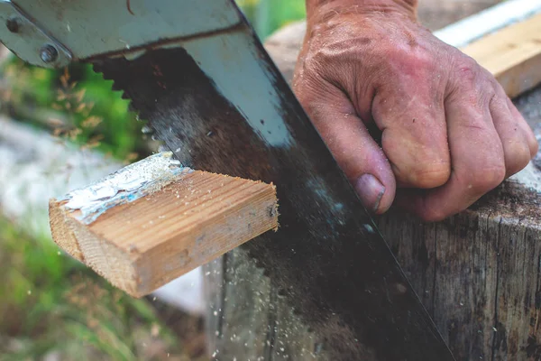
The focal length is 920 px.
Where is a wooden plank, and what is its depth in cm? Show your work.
Location: (160, 221)
Opposite edges: (53, 236), (275, 205)
Span in pixels = sqrt((275 - 53)**2 + (236 - 205)**2) = 224 px
Real span ~ 8.7 cm
Depth = focal length * real span / span in pixels = 920 * 8.7 / 224 = 35.7 cm
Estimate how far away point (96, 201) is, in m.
0.36
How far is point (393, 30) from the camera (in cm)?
40.6
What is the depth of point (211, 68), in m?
0.35
